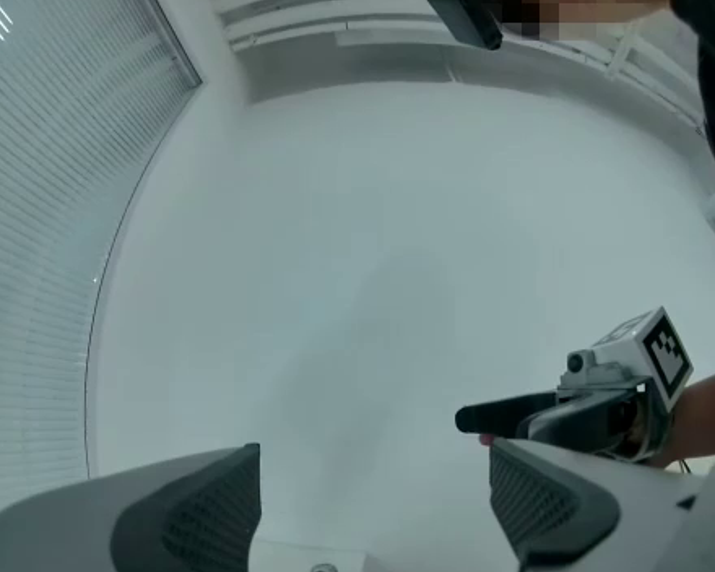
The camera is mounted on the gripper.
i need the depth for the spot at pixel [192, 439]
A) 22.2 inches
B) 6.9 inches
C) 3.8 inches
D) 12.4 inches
A) 22.2 inches
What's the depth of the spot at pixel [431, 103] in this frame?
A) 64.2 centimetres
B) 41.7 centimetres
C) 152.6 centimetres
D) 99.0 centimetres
D) 99.0 centimetres
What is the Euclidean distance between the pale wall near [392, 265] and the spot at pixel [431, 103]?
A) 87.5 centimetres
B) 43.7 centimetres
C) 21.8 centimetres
A) 87.5 centimetres
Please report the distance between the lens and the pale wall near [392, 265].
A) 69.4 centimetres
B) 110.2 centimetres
A) 69.4 centimetres
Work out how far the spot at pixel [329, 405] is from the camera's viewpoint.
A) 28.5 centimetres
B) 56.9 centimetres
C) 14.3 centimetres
B) 56.9 centimetres
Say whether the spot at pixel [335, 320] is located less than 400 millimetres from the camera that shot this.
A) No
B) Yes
A) No
